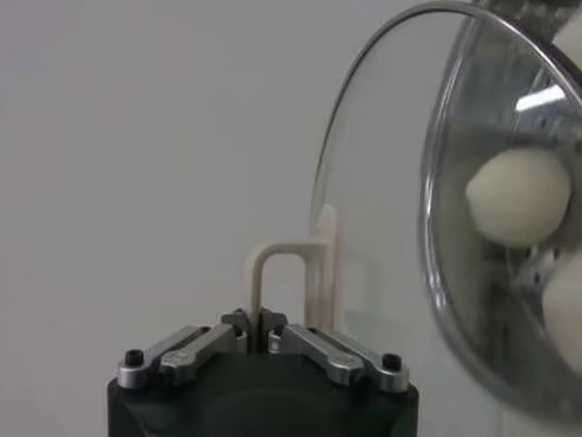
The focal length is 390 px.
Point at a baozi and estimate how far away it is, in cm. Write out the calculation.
Pixel: (518, 196)
Endpoints: (487, 162), (554, 230)
Span in pixels = sqrt((554 - 487)**2 + (230 - 162)**2) = 95 px
True span ~ 6.7 cm
Depth = focal length * true span / span in pixels = 390 * 6.7 / 95 = 27.5 cm
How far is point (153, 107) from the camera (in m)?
0.553
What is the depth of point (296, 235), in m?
0.544
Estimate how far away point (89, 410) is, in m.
0.559
